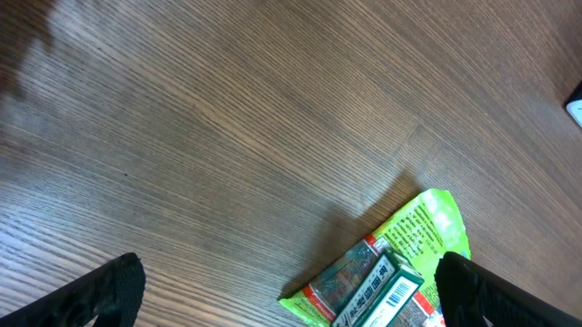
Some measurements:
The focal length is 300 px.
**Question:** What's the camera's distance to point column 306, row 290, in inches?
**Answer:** 10.6 in

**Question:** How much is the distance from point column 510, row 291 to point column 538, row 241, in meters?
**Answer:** 0.387 m

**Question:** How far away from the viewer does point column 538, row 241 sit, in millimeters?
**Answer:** 356 mm

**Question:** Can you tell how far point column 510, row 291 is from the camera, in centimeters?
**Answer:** 6.8 cm

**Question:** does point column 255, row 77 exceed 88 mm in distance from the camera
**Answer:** Yep

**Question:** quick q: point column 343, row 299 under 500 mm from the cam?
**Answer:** Yep

